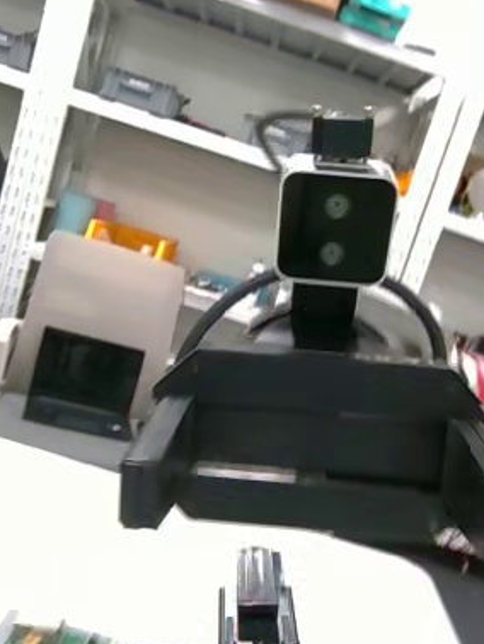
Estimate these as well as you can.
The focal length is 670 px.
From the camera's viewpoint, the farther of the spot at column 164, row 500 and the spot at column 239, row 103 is the spot at column 239, row 103.
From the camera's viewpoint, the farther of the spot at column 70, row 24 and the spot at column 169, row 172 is the spot at column 169, row 172.
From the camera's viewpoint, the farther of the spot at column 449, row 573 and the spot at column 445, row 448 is the spot at column 449, row 573.
